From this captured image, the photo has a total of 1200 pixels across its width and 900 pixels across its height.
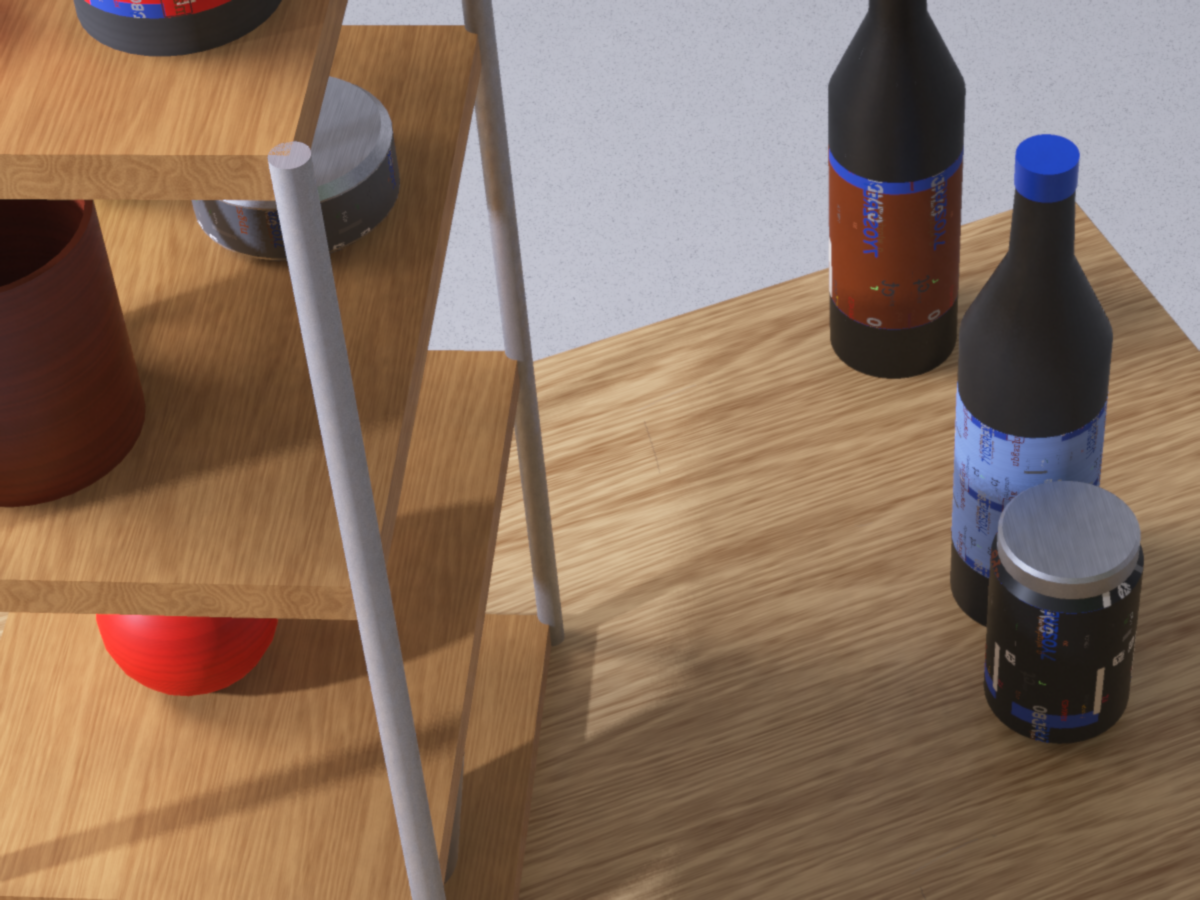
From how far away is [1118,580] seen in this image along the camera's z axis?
1.333 meters

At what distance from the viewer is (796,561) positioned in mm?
1516

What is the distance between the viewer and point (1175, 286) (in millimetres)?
2669

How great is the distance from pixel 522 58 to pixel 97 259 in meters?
2.059

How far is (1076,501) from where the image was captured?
1.360 metres

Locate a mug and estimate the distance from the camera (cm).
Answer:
(61, 354), 96.8 cm

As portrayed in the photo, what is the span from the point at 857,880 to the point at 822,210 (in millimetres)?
1496

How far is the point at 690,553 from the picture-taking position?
5.006 ft

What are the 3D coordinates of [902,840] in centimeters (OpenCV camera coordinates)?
(15.3, 19.7, 137.8)

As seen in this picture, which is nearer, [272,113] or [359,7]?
[272,113]

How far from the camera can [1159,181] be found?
2.780m

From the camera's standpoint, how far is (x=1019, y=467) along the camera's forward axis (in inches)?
54.26

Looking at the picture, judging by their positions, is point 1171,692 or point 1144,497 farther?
point 1144,497

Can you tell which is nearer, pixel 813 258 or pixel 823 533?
pixel 823 533

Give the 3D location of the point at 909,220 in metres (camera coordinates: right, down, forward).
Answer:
(0.173, -0.128, 1.526)

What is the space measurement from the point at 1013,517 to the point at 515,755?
0.284 m

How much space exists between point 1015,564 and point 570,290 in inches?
55.99

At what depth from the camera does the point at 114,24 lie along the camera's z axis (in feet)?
2.834

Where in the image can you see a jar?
(1062, 611)
